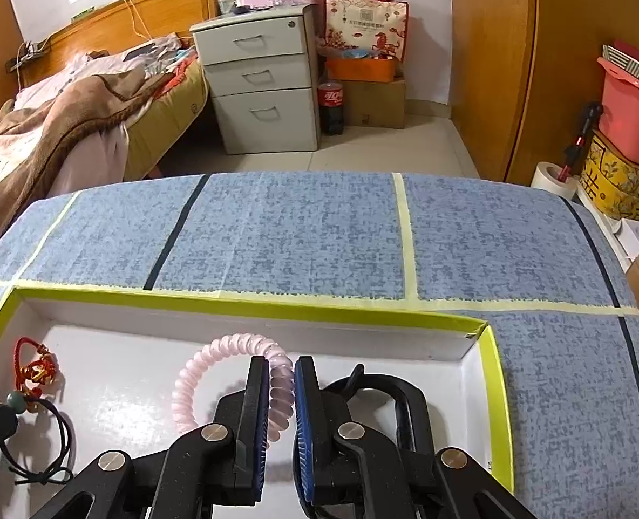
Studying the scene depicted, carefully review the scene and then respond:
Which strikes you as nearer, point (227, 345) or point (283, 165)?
point (227, 345)

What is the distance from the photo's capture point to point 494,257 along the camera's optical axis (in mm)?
186

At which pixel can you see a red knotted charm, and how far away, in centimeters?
(35, 367), 13.0 centimeters

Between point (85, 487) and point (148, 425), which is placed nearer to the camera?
point (85, 487)

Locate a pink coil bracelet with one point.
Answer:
(226, 369)

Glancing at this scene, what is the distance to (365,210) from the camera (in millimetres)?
216

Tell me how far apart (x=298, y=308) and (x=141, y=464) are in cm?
8.7

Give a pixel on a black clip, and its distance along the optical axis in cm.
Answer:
[388,391], 12.4 cm

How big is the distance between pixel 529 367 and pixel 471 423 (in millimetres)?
47

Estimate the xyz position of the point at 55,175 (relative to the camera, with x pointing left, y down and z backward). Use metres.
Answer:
(0.512, -0.181, -0.490)

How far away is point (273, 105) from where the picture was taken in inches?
44.30

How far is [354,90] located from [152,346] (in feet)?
4.480

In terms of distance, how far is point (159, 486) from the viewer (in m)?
0.047

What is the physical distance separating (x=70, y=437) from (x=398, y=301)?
0.187 meters

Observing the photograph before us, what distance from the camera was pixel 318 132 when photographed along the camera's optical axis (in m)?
1.249

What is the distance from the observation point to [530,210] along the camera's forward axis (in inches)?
8.45

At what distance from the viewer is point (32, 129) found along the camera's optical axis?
0.827 meters

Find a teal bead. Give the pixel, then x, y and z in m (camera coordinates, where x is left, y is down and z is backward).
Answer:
(16, 399), at (0.157, 0.071, -0.107)

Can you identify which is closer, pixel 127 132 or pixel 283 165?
pixel 127 132

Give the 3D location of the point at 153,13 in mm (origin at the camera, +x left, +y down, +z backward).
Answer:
(724, -1194, -1106)

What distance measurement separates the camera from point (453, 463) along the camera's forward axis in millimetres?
59
